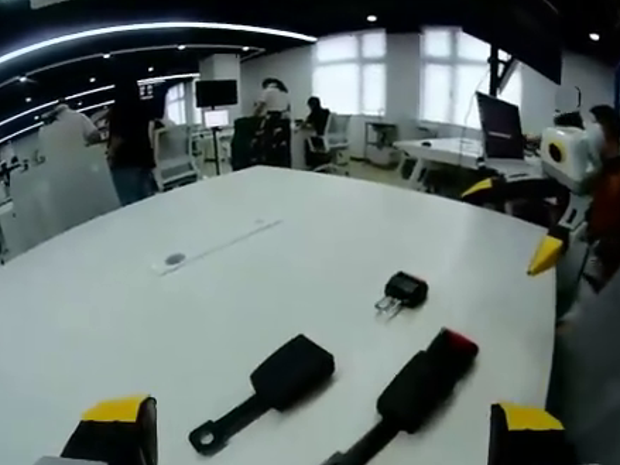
Prompt: Depth of the surface at x=379, y=113 from the viewer? Roughly is fine.
Response: 445 centimeters

Prompt: Figure out the depth difference between the surface at x=387, y=81 and the closer surface at x=212, y=277
Roughly is fine.
Response: 375 centimeters

Prompt: Is the surface at x=401, y=103 nearer than 900 centimeters to the camera or not?
Response: Yes

